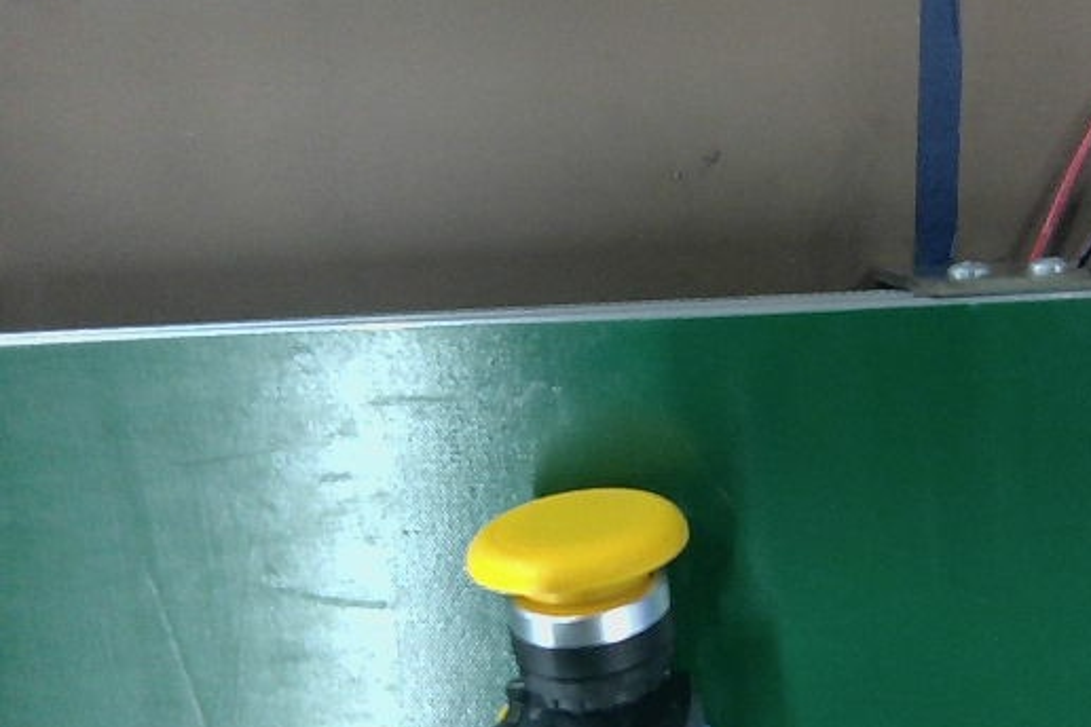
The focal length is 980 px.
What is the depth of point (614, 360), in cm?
18.6
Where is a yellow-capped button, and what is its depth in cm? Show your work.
Location: (576, 552)
Opposite edges: (468, 551), (679, 551)
Apparent size = 679 - 468 = 211 px
True size ≈ 3.8 cm
Distance from the camera = focal length * true size / apparent size = 980 * 3.8 / 211 = 17.6 cm
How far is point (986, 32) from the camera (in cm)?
23.5
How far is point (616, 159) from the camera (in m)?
0.247
